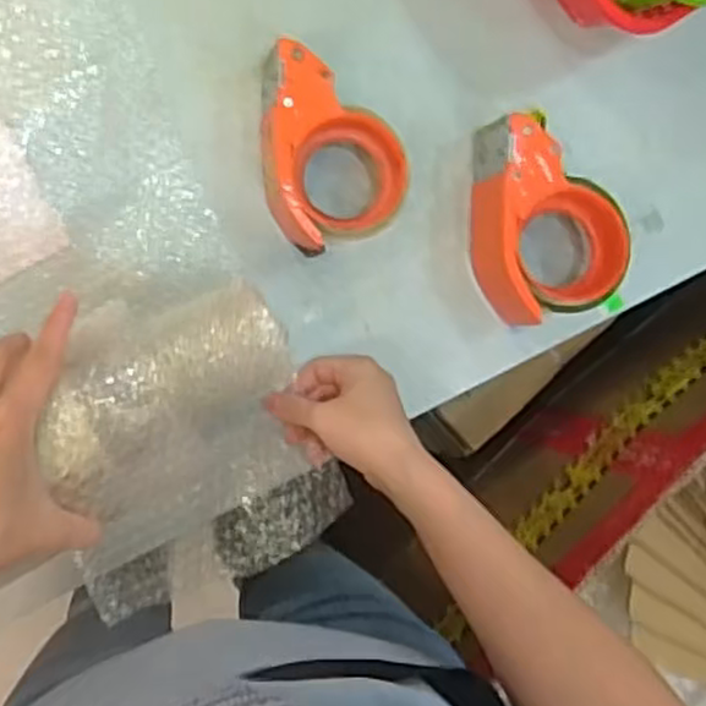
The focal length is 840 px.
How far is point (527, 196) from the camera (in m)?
0.579
